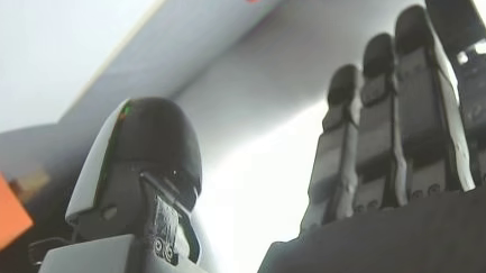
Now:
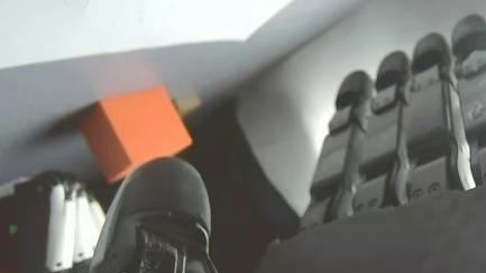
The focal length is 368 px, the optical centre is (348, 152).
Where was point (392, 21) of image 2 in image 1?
[237, 81]
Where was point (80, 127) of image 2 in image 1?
out of view
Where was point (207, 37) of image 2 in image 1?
[2, 127]
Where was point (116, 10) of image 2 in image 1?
out of view
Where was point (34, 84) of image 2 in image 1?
out of view
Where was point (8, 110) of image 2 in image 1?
out of view
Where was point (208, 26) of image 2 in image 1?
out of view
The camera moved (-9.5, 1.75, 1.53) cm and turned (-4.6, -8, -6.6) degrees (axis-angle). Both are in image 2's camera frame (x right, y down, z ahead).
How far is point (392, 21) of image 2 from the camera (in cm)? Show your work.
In image 1: (237, 81)
Lens distortion: small
With the camera's turn undone = (237, 81) rotated by (4.6, 8, 6.6) degrees = (300, 43)
Parallax in x = 300 − 392 = -92 px
Pixels from centre = 300 − 348 = -48 px
Depth = (focal length × move right − pixels from centre × move ahead) ÷ parallax = (368 × (-9.5) − (-48) × 1.53) ÷ (-92) = (-3496 − (-73.44)) ÷ (-92) = -3422.56 ÷ (-92) = 37.2 cm
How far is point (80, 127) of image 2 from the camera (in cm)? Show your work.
In image 1: out of view, so can't triangulate
Depth by eye ≈ 32.2 cm
